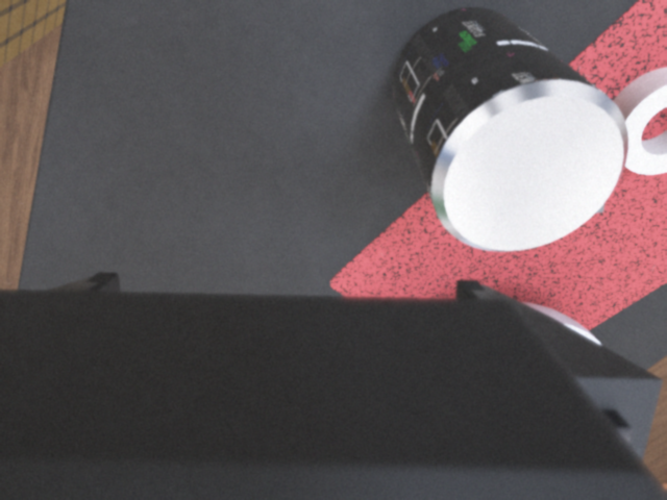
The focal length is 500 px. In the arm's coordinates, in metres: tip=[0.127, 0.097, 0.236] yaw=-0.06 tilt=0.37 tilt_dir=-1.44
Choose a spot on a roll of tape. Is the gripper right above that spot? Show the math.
Roll of tape: at (637, 114)
Going straight down, the gripper lands at: (292, 93)
Gap right in the picture: about 0.186 m
Gap up in the picture: about -0.006 m
Picture right, in the arm's axes = (cos(yaw), sin(yaw)) = (cos(-0.06), sin(-0.06)) = (0.998, -0.060)
Picture up, in the arm's axes = (-sin(yaw), cos(yaw)) = (0.060, 0.998)
Move = gap right * picture right + gap up * picture up = 0.186 * (0.998, -0.060) + (-0.006) * (0.060, 0.998) = (0.185, -0.017) m
New position = tip + move = (0.127, 0.097) + (0.185, -0.017) = (0.312, 0.080) m
Length of the move = sqrt(0.185^2 + (-0.017)^2) = 0.186 m
Lined up (within 0.02 m)? 0.186 >= 0.02, so no
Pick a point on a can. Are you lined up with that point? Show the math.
Can: at (505, 131)
Going straight down, the gripper lands at: (292, 93)
Gap right in the picture: about 0.076 m
Gap up in the picture: about 0.028 m (measured in the arm's xy plane; from this camera angle, the point appears below the landing spot)
Picture right, in the arm's axes = (cos(yaw), sin(yaw)) = (cos(-0.06), sin(-0.06)) = (0.998, -0.060)
Picture up, in the arm's axes = (-sin(yaw), cos(yaw)) = (0.060, 0.998)
Move = gap right * picture right + gap up * picture up = 0.076 * (0.998, -0.060) + 0.028 * (0.060, 0.998) = (0.078, 0.023) m
New position = tip + move = (0.127, 0.097) + (0.078, 0.023) = (0.205, 0.120) m
Length of the move = sqrt(0.078^2 + 0.023^2) = 0.081 m
Lined up (within 0.02 m)? 0.081 >= 0.02, so no
